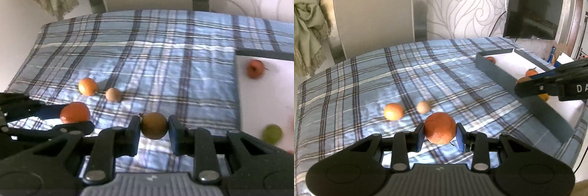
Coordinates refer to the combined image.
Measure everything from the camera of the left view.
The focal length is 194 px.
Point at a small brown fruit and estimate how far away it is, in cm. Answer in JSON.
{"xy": [154, 126], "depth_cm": 13.0}
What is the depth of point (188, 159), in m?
0.217
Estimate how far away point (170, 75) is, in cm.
33.5
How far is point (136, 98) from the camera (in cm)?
30.6
